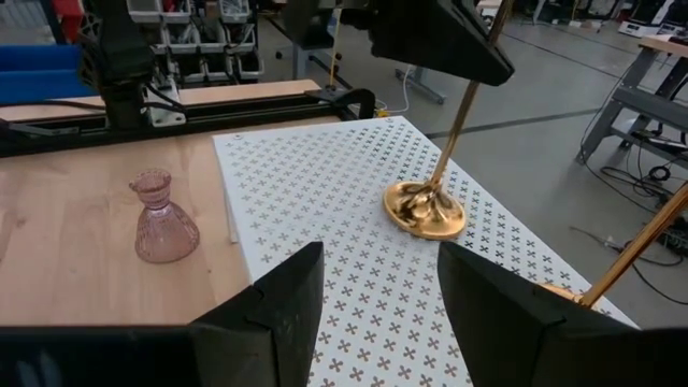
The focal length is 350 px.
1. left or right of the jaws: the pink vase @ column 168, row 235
left
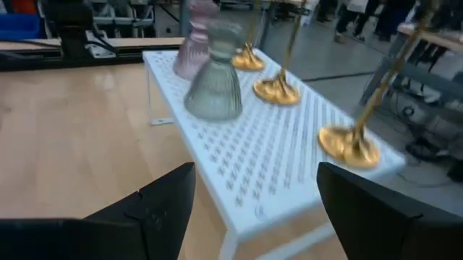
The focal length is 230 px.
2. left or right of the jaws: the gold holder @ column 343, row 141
right
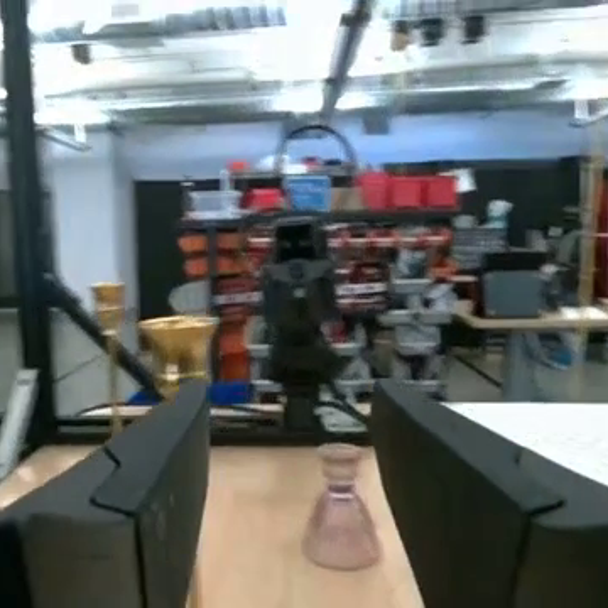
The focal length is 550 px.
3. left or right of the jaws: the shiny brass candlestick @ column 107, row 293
left
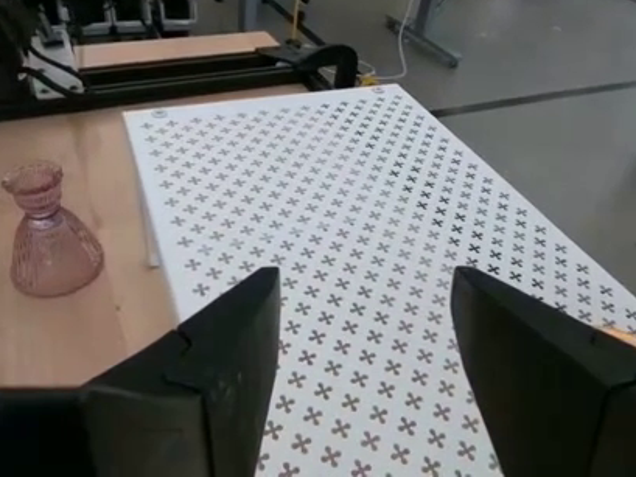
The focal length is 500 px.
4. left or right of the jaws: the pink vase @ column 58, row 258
left
